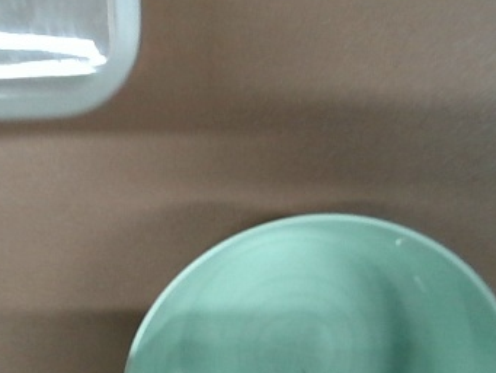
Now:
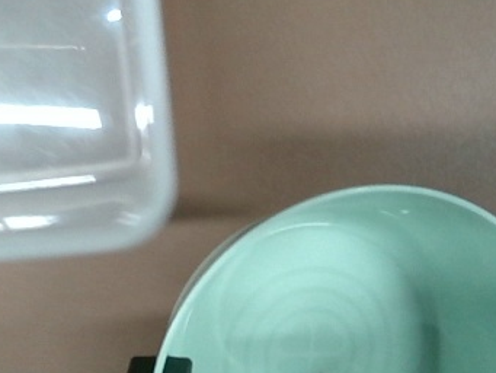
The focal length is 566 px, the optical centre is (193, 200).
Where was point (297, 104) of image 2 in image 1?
[306, 11]
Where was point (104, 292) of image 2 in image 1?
[75, 209]
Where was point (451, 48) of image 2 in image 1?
out of view
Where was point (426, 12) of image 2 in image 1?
out of view
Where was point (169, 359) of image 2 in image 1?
on the gripper
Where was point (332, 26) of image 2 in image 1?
out of view
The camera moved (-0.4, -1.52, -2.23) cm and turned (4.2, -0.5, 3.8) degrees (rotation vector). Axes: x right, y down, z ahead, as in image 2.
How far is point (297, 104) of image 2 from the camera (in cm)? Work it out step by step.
Same point in image 1: (306, 11)
Lens distortion: small
Without the rotation = (306, 11) rotated by (-4.2, 0.5, -3.8) degrees = (297, 49)
Shift in y = 49 - 104 = -55 px
Pixels from centre = 49 - 200 = -151 px
Depth = (focal length * move down - pixels from centre * move ahead) / shift = (566 * (-1.52) - (-151) * (-2.23)) / (-55) = (-860.32 - 336.73) / (-55) = -1197.05 / (-55) = 21.8 cm
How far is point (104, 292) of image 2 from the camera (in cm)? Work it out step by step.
Same point in image 1: (75, 209)
Lens distortion: small
Without the rotation = (75, 209) rotated by (-4.2, 0.5, -3.8) degrees = (82, 258)
Shift in y = 258 - 292 = -34 px
Pixels from centre = 258 - 200 = 58 px
Depth = (focal length * move down - pixels from centre * move ahead) / shift = (566 * (-1.52) - 58 * (-2.23)) / (-34) = (-860.32 - (-129.34)) / (-34) = -730.98 / (-34) = 21.5 cm
